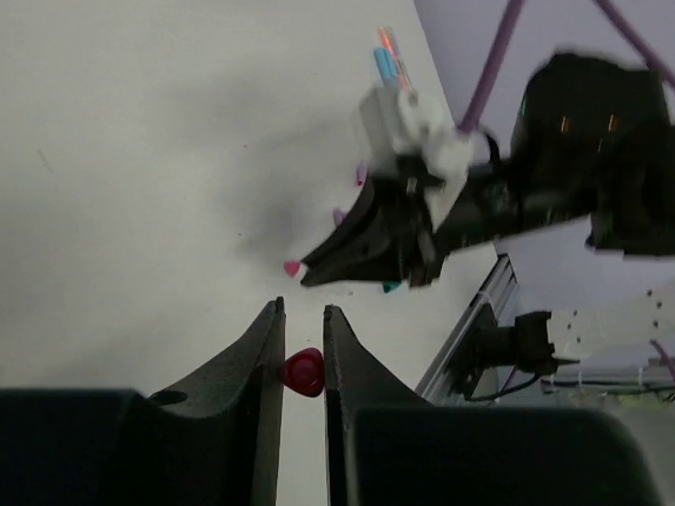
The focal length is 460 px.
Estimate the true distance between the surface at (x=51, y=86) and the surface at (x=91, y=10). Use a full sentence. In the real scene, the surface at (x=51, y=86) and the surface at (x=91, y=10) are separated by 3.0 inches, point to point.
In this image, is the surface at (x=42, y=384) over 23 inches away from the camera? No
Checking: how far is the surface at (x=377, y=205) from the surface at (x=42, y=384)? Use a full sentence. From the surface at (x=377, y=205) to the surface at (x=42, y=384) it is 9.1 inches.
